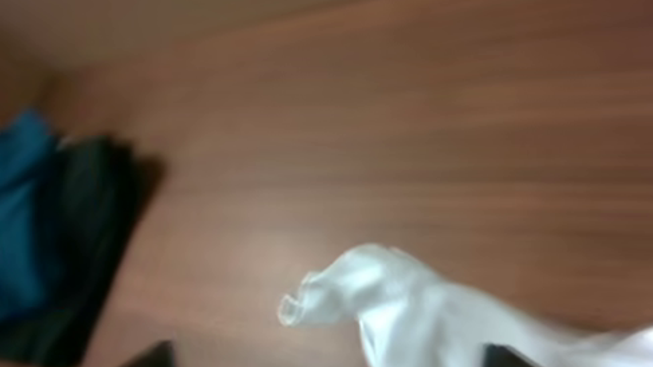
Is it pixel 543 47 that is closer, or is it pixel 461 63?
pixel 543 47

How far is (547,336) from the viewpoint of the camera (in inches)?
10.18

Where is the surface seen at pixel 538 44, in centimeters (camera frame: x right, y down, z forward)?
(17.7, -11.6, 36.2)

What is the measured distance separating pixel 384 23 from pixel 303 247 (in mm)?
252

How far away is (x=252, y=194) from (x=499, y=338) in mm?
260

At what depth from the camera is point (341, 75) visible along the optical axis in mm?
454

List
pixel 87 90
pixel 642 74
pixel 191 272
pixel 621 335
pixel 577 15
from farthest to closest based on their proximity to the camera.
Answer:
pixel 87 90, pixel 191 272, pixel 577 15, pixel 642 74, pixel 621 335

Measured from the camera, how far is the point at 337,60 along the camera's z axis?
1.532 feet

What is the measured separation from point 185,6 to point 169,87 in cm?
10.7

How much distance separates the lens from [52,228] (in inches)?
18.10

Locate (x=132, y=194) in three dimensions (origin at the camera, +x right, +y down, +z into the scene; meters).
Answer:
(-0.223, 0.014, 0.506)

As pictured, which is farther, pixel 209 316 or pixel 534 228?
pixel 209 316

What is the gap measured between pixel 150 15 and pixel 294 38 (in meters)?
0.228

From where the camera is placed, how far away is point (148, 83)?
0.630 m

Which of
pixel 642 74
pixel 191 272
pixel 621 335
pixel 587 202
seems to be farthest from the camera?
pixel 191 272

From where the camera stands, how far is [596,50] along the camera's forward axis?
0.335 meters

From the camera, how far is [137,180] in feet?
1.690

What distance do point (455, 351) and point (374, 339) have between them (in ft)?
0.190

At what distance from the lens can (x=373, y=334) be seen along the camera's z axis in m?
0.310

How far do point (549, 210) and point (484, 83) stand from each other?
0.129 meters

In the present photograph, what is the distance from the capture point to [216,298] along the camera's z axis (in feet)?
1.285

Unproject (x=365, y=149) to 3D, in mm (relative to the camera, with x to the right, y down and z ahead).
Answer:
(35, -30, 394)

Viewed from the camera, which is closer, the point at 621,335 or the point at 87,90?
the point at 621,335
